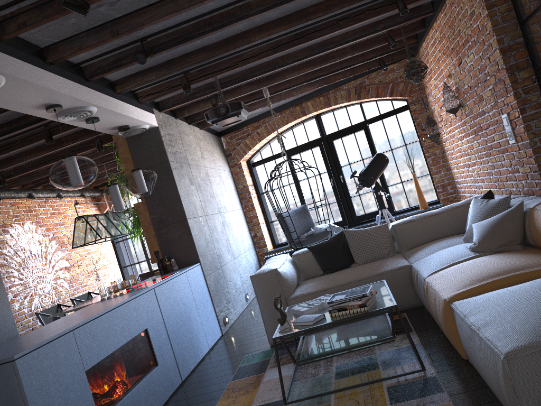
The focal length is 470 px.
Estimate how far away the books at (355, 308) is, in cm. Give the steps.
Opposite edges: (330, 315), (376, 301)
True span ≈ 30.0 cm
Apparent span = √((376 - 330)² + (315 - 301)²) = 48 px
Depth = focal length · true span / apparent span = 470 · 30.0 / 48 = 293.8 cm
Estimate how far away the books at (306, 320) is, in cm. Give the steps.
Opposite edges: (293, 321), (324, 318)
True span ≈ 19.5 cm
Apparent span = √((324 - 293)² + (321 - 318)²) = 31 px
Depth = focal length · true span / apparent span = 470 · 19.5 / 31 = 295.6 cm
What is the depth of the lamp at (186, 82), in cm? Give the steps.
Opposite edges: (184, 74), (190, 93)
True span ≈ 19.3 cm
Apparent span = √((190 - 184)² + (93 - 74)²) = 20 px
Depth = focal length · true span / apparent span = 470 · 19.3 / 20 = 453.6 cm
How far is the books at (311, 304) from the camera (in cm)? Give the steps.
Opposite edges: (291, 309), (331, 295)
True span ≈ 29.4 cm
Apparent span = √((331 - 291)² + (309 - 295)²) = 42 px
Depth = focal length · true span / apparent span = 470 · 29.4 / 42 = 329.0 cm
